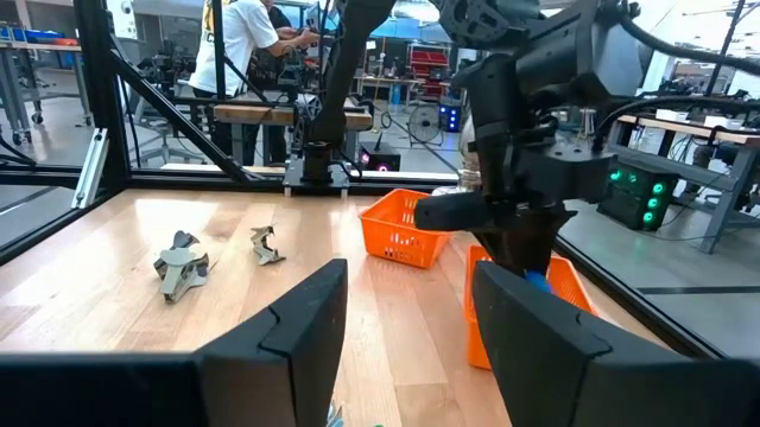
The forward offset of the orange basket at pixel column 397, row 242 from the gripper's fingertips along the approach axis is 35.8 cm.
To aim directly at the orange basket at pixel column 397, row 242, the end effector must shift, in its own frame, down.
